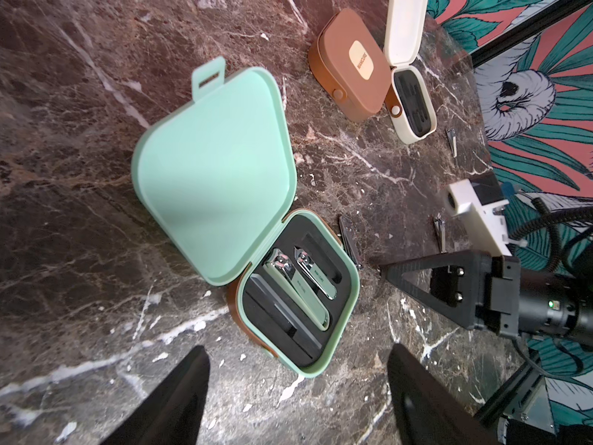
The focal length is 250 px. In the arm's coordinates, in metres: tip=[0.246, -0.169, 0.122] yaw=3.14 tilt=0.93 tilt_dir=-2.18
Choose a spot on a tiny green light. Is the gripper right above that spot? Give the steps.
Tiny green light: at (552, 303)
Where the gripper would land: (205, 323)
Offset right in the image ≈ 0.258 m
Offset up in the image ≈ 0.007 m
Image right, in the arm's axes = (cos(yaw), sin(yaw)) = (cos(3.14), sin(3.14)) = (-1.000, 0.002)
Image up, in the arm's axes = (-sin(yaw), cos(yaw)) = (-0.002, -1.000)
Move = offset right × image right + offset up × image up = 0.258 × (-1.000, 0.002) + 0.007 × (-0.002, -1.000) = (-0.258, -0.006) m
Goal = tip + move = (0.246, -0.169) + (-0.258, -0.006) = (-0.012, -0.175) m
Distance to move = √((-0.258)² + (-0.006)²) = 0.258 m
Lined up (within 0.02 m)? 0.258 ≥ 0.02, so no
